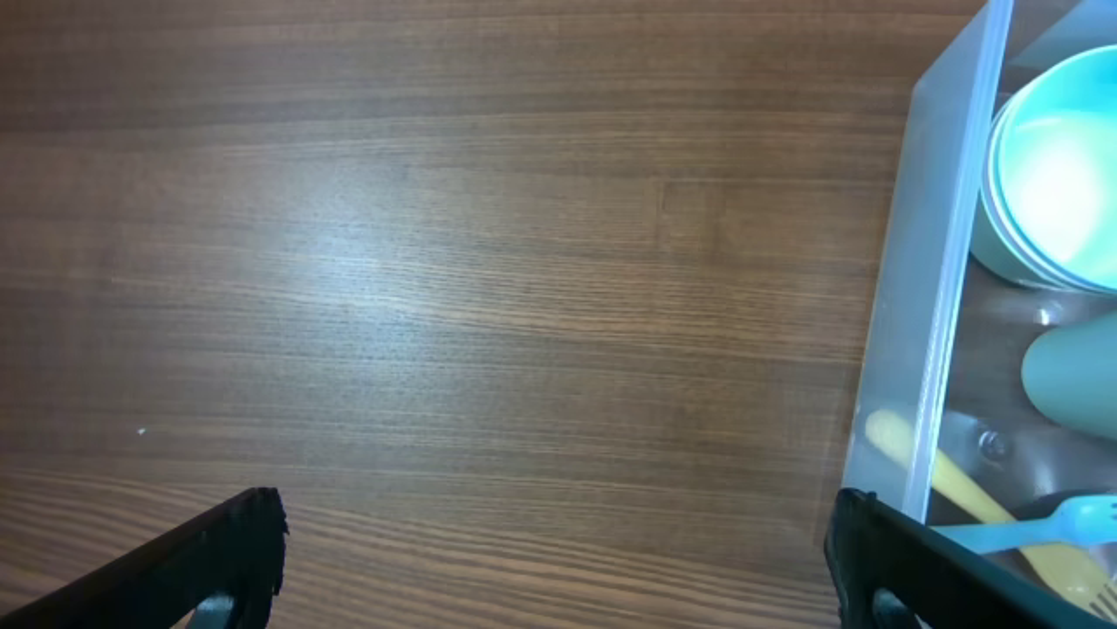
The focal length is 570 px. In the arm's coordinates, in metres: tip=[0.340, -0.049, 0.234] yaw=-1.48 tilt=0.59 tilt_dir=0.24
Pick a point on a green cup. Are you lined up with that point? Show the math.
Green cup: pixel (1069, 374)
Where the gripper would land: (598, 425)
Gap right in the picture ≈ 0.235 m
Gap up in the picture ≈ 0.030 m
Picture right, in the arm's axes = (cos(yaw), sin(yaw)) = (cos(-1.48), sin(-1.48)) = (0.091, -0.996)
Picture up, in the arm's axes = (-sin(yaw), cos(yaw)) = (0.996, 0.091)
Move = gap right · picture right + gap up · picture up = 0.235 · (0.091, -0.996) + 0.030 · (0.996, 0.091) = (0.051, -0.231) m
Goal = tip + move = (0.340, -0.049) + (0.051, -0.231) = (0.391, -0.280) m
Length of the move = √(0.051² + (-0.231)²) = 0.237 m
Lined up (within 0.02 m)? 0.237 ≥ 0.02, so no
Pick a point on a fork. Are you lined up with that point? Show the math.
Fork: pixel (1065, 566)
Where the gripper would land: (598, 425)
Gap right in the picture ≈ 0.247 m
Gap up in the picture ≈ -0.070 m
Picture right, in the arm's axes = (cos(yaw), sin(yaw)) = (cos(-1.48), sin(-1.48)) = (0.091, -0.996)
Picture up, in the arm's axes = (-sin(yaw), cos(yaw)) = (0.996, 0.091)
Move = gap right · picture right + gap up · picture up = 0.247 · (0.091, -0.996) + (-0.070) · (0.996, 0.091) = (-0.047, -0.252) m
Goal = tip + move = (0.340, -0.049) + (-0.047, -0.252) = (0.293, -0.301) m
Length of the move = √((-0.047)² + (-0.252)²) = 0.256 m
Lined up (within 0.02 m)? 0.256 ≥ 0.02, so no
